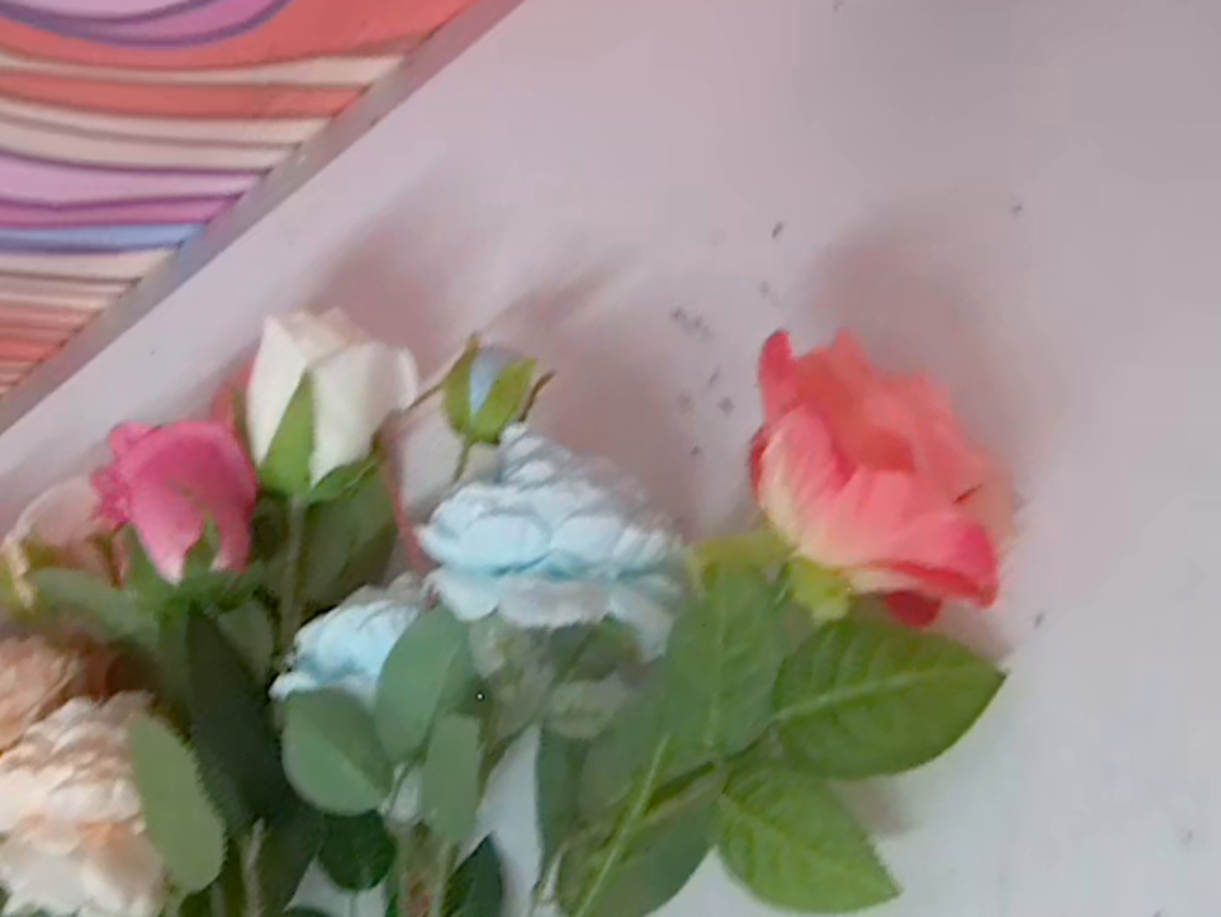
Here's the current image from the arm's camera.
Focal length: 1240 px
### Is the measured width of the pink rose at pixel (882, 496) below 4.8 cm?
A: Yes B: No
B

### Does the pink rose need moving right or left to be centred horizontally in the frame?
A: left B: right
A

